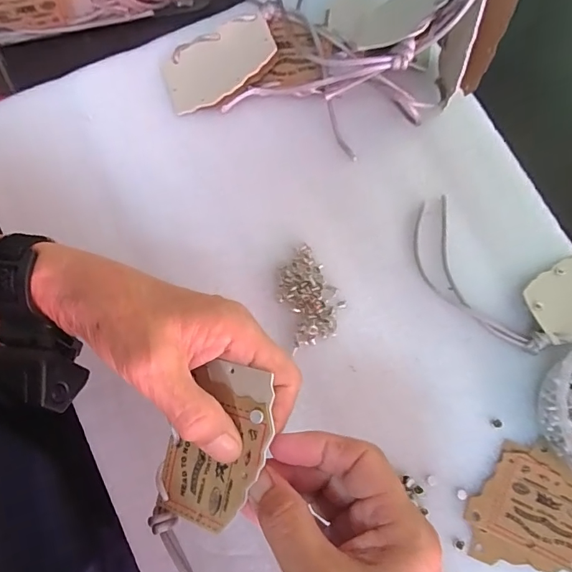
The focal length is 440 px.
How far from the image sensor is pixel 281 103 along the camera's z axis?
375 mm

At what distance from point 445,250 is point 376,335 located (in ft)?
0.269

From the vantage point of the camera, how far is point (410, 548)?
0.571 ft

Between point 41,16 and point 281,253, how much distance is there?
0.273 m

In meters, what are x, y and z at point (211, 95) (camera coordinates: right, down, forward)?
(-0.062, -0.141, 0.360)

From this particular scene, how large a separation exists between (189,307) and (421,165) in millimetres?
239

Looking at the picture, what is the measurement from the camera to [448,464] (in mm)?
298

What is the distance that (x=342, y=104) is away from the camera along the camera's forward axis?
1.232ft

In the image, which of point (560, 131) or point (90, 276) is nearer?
point (90, 276)

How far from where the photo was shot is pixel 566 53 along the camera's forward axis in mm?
530

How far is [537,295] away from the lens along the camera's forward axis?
13.38 inches

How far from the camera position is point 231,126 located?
368 mm

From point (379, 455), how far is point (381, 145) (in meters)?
0.250

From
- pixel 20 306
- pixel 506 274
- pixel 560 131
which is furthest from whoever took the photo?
pixel 560 131

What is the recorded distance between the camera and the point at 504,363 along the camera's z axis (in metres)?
0.326

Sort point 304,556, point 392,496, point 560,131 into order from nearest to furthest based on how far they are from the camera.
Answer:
point 304,556, point 392,496, point 560,131

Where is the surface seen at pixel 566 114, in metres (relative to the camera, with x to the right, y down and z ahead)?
(0.283, -0.169, 0.558)

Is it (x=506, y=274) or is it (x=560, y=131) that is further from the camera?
(x=560, y=131)

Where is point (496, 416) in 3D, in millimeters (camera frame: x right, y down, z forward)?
(137, 91, 314)

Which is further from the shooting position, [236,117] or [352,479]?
[236,117]

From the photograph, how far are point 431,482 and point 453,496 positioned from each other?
0.016 m

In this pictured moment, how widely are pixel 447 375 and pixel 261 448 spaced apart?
16.7cm

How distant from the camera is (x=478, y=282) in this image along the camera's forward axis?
1.126 ft
